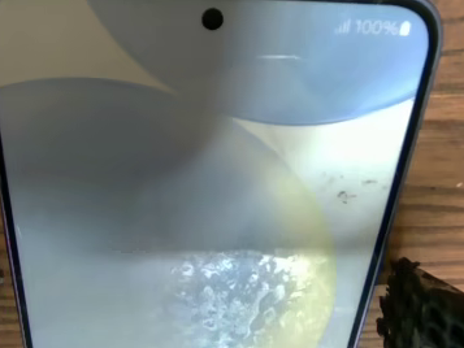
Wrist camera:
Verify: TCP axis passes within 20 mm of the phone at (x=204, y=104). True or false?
False.

